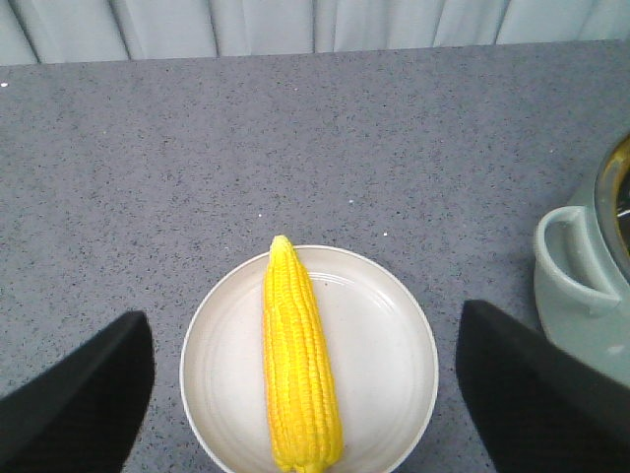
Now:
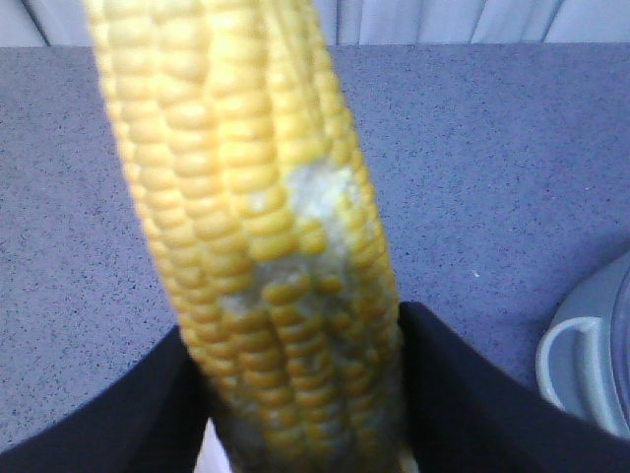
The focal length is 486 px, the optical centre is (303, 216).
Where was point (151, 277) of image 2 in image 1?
[149, 252]
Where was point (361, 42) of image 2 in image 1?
[336, 49]
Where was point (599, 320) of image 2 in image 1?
[583, 208]
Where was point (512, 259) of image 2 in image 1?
[494, 211]
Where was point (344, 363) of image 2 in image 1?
moved
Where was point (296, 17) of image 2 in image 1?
moved
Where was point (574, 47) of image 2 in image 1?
[522, 46]
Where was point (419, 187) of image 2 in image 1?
[402, 159]
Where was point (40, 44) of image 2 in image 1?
[33, 61]
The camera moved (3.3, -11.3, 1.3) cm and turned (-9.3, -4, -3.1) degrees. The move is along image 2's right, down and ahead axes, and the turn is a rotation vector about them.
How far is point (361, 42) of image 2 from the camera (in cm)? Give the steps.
Same point in image 1: (336, 49)
Lens distortion: small
With the camera's turn undone = (336, 49) rotated by (9.3, 4, 3.1) degrees = (386, -44)
Shift in y = -44 − 42 = -86 px
Pixels from centre = -44 − 216 = -260 px
Depth = (focal length × move down − pixels from centre × move ahead) ÷ shift = (486 × (-11.3) − (-260) × 1.3) ÷ (-86) = (-5491.8 − (-338)) ÷ (-86) = -5153.8 ÷ (-86) = 59.9 cm
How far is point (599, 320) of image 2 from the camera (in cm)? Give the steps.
Same point in image 1: (583, 208)
Lens distortion: small
With the camera's turn undone = (583, 208) rotated by (9.3, 4, 3.1) degrees = (637, 143)
Shift in y = 143 − 320 = -177 px
Pixels from centre = 143 − 216 = -73 px
Depth = (focal length × move down − pixels from centre × move ahead) ÷ shift = (486 × (-11.3) − (-73) × 1.3) ÷ (-177) = (-5491.8 − (-94.9)) ÷ (-177) = -5396.9 ÷ (-177) = 30.5 cm
